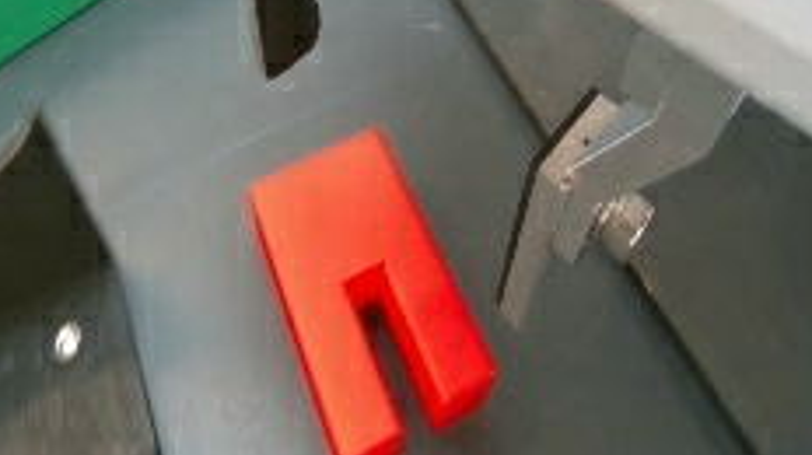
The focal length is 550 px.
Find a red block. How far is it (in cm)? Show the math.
Pixel: (341, 232)
Edge pixels: (294, 337), (447, 269)
Apparent size = √((447 − 294)² + (337 − 269)²) = 167 px
True size ≈ 6.4 cm
Distance = focal length × true size ÷ apparent size = 550 × 6.4 ÷ 167 = 21.1 cm
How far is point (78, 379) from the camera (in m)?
0.215
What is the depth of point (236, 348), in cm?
23.0
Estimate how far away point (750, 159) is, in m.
0.210
